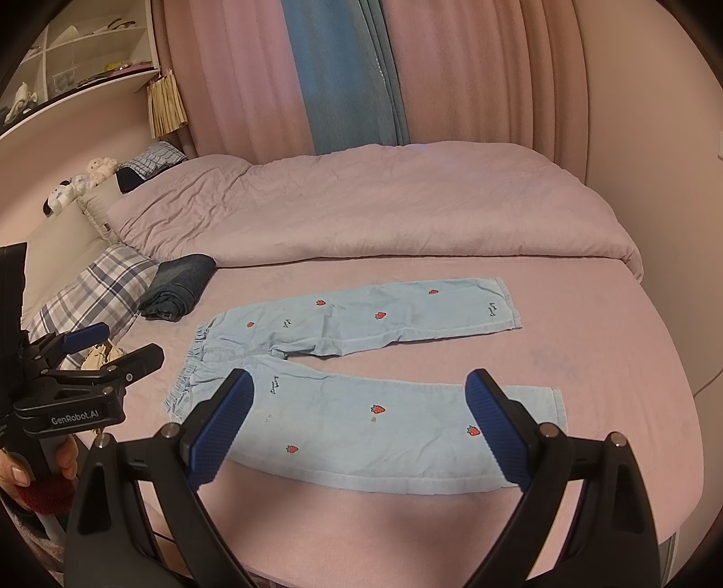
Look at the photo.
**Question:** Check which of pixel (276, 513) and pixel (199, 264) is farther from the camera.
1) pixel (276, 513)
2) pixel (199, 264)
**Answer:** 2) pixel (199, 264)

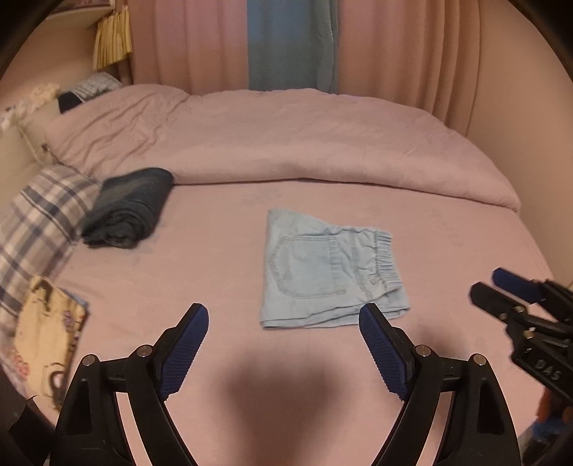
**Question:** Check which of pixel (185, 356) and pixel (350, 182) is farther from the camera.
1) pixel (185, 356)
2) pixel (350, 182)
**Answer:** 2) pixel (350, 182)

